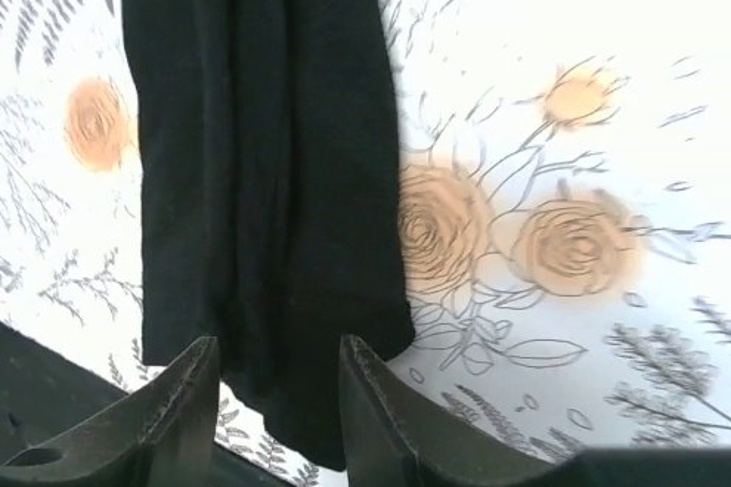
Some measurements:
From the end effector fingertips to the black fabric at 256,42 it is 4 inches.
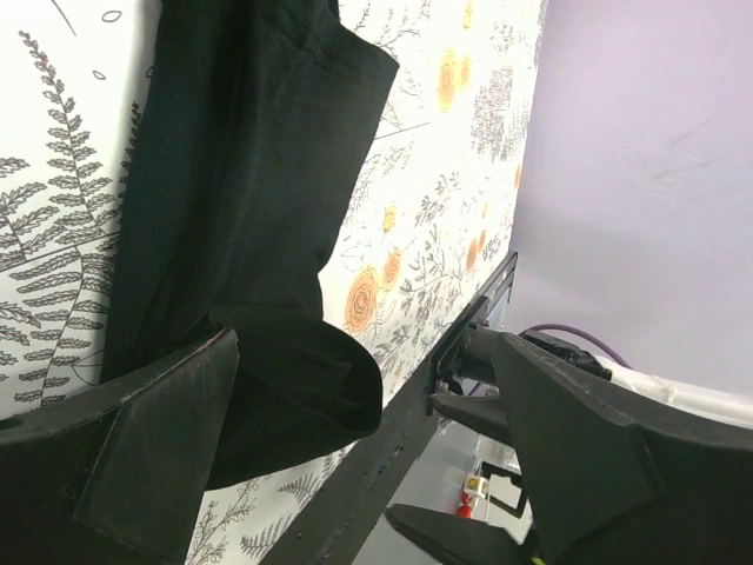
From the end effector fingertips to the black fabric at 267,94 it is 3 inches.
